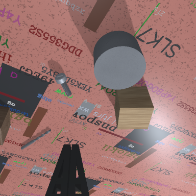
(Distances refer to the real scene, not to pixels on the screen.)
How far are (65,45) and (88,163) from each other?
216 millimetres

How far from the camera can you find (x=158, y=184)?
0.38m

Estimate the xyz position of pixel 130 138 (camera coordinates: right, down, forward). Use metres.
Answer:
(0.046, 0.058, 0.272)

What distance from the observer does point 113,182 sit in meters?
0.37

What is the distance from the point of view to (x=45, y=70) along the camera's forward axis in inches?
7.42

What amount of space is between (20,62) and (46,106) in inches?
2.46

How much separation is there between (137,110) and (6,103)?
15.0cm

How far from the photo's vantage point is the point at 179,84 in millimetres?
207

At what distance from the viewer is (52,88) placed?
0.20 m

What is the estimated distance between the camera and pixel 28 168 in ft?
1.07

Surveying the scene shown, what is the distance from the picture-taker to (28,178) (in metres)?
0.35

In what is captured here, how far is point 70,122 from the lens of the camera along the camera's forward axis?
245 mm

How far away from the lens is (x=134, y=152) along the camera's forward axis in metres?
0.30

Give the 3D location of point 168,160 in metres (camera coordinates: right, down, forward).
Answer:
(0.116, 0.103, 0.317)

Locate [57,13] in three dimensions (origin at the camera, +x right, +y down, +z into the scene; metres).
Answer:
(-0.033, -0.068, 0.152)
